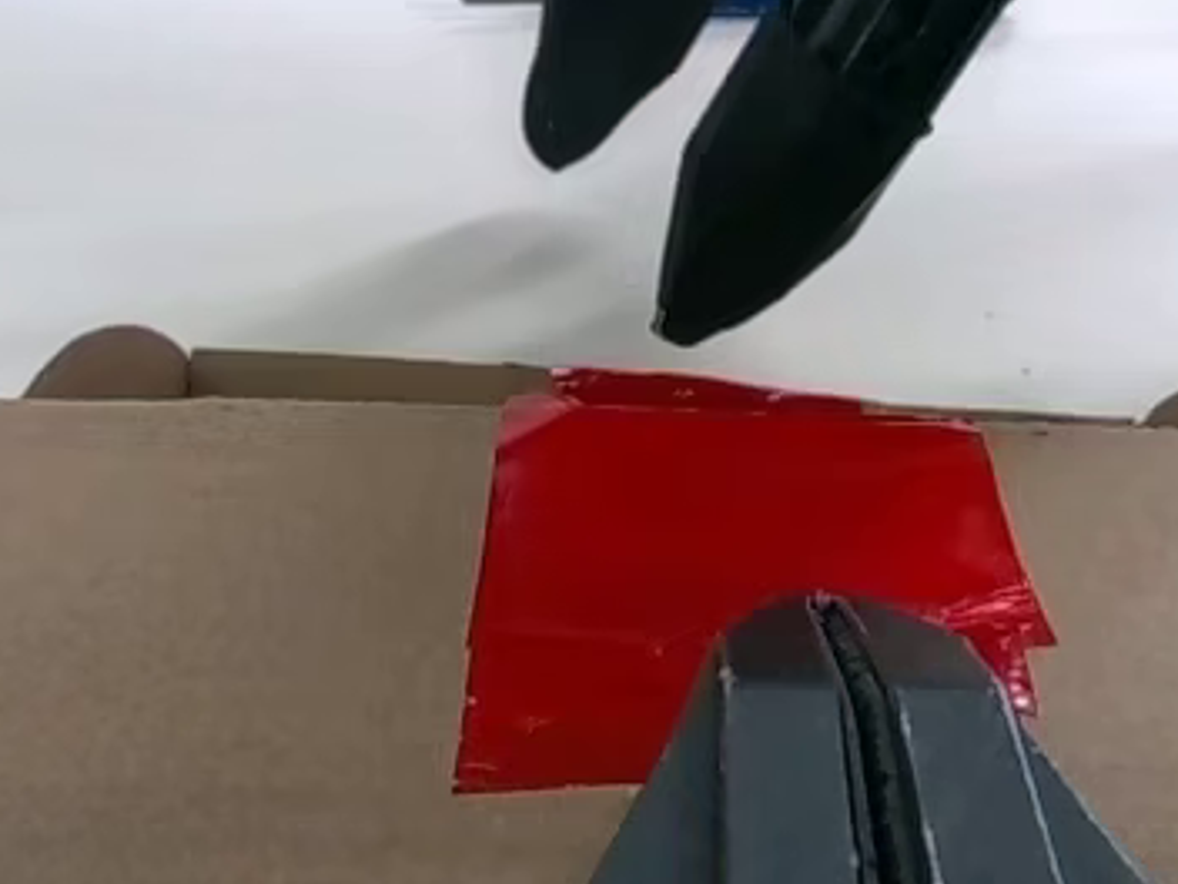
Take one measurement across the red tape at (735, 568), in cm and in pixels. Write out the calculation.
Real size ≈ 4.9 cm
Edges: (478, 585), (1016, 551)
Apparent size = √((1016 - 478)² + (585 - 551)²) = 539 px
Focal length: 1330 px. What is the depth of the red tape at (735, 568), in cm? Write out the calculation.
Depth = focal length × real size / apparent size = 1330 × 4.9 / 539 = 12.1 cm
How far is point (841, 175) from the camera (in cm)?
19.1
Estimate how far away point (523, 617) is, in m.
0.11
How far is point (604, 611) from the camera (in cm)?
11.5
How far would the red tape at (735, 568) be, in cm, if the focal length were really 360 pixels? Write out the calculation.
Depth = focal length × real size / apparent size = 360 × 4.9 / 539 = 3.3 cm
